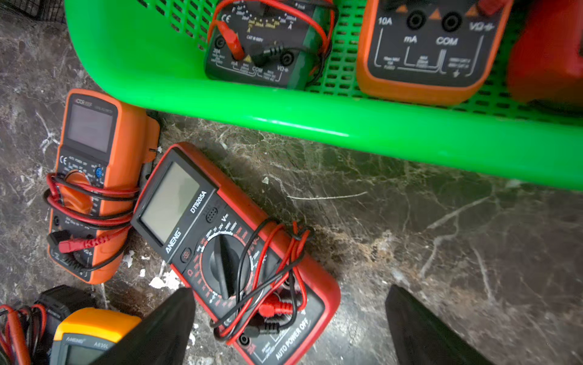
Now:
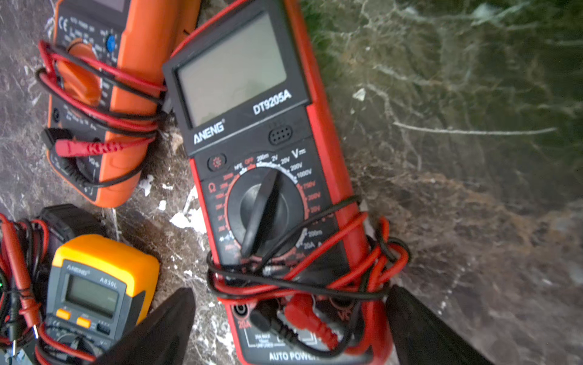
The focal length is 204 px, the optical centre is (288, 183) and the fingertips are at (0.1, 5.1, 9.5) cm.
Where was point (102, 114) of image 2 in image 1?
[94, 220]
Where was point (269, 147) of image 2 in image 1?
[209, 225]
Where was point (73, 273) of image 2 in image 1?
[71, 343]
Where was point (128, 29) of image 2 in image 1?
[111, 163]
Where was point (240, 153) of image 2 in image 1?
[195, 240]
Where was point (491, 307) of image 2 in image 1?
[361, 305]
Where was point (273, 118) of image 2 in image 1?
[203, 209]
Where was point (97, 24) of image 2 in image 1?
[89, 161]
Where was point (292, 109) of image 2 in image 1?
[210, 197]
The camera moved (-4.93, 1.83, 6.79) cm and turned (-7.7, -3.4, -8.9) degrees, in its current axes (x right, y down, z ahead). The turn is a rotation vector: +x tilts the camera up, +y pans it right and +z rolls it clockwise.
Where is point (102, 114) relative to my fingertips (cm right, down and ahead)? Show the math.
Same point in image 1: (94, 220)
Lens distortion: small, but non-square pixels can throw off triangulation
Depth ~ 12.4 cm
Right of the camera ~ -11.4 cm
Down from the camera ~ -3.9 cm
From the fingertips = (right, down, depth) - fingertips = (-11.4, -3.9, 12.4) - (0.1, 5.1, 9.5) = (-11.5, -9.0, 2.9) cm
Would the fingertips close on that exact spot? no
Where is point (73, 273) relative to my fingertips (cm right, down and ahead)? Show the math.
Same point in image 1: (71, 343)
Lens distortion: small
Corrected for the turn = (71, 343) rotated by (7.7, 3.4, 8.9) degrees = (93, 267)
Disparity in x = 93 - 73 = 20 px
Pixels from centre = 93 - 288 = -195 px
Depth = (focal length * move right - pixels from centre * move ahead) / disparity = (204 * (-4.93) - (-195) * 6.79) / 20 = (-1005.72 - (-1324.05)) / 20 = 318.33 / 20 = 15.9 cm
Right of the camera ~ -16.8 cm
Down from the camera ~ 6.6 cm
From the fingertips = (right, down, depth) - fingertips = (-16.8, 6.6, 15.9) - (0.1, 5.1, 9.5) = (-16.9, 1.5, 6.4) cm
Would the fingertips close on that exact spot? no
